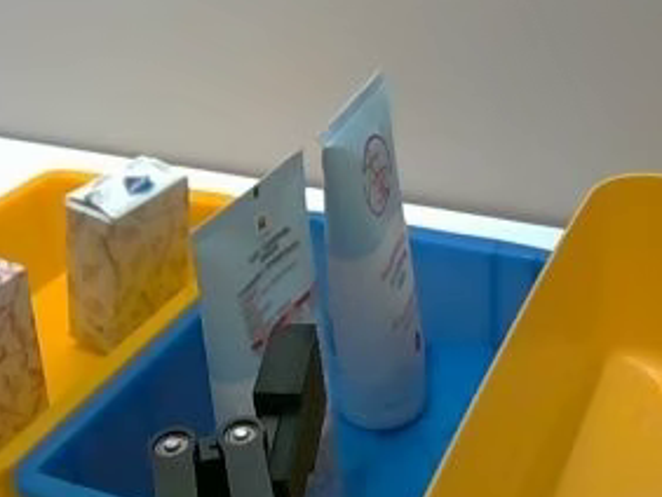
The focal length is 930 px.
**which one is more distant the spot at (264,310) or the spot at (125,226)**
The spot at (125,226).

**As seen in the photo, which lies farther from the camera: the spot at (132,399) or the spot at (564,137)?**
The spot at (564,137).

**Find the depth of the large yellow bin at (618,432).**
Roughly 17.1 in.

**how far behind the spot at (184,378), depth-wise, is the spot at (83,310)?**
Roughly 3.1 in.

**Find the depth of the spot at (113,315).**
Roughly 19.7 in.

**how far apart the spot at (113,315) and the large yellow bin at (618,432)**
Roughly 10.4 in.

